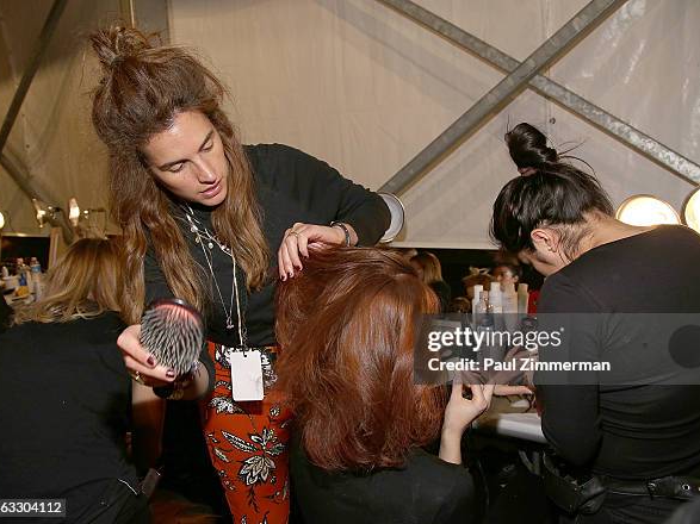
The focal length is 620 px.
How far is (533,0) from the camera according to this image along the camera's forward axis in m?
2.50

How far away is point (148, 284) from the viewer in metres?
1.41

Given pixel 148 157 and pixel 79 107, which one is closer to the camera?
pixel 148 157

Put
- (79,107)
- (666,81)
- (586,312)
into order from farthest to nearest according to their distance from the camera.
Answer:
(79,107)
(666,81)
(586,312)

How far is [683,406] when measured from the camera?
45.9 inches

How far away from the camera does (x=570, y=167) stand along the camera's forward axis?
135 centimetres

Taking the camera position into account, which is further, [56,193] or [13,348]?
[56,193]

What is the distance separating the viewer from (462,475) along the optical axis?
3.50 ft

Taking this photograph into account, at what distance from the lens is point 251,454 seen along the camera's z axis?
155cm

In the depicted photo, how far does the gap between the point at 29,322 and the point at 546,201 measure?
1180 millimetres

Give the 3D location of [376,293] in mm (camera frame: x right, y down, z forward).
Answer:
(45, 55, 1076)

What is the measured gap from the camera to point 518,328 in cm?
217

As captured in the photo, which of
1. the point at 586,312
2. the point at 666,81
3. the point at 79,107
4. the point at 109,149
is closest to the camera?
the point at 586,312

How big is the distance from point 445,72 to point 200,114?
1.77 metres

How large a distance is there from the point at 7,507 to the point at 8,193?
148 inches

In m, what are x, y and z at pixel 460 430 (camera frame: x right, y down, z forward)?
(0.23, 0.34, 1.27)

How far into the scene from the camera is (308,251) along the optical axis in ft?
4.13

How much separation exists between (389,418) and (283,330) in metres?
0.30

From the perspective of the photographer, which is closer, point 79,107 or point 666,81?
point 666,81

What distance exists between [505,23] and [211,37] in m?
1.63

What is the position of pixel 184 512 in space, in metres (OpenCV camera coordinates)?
(-0.63, 0.95, 2.36)

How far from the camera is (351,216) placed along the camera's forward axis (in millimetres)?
1490

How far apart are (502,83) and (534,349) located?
4.17 feet
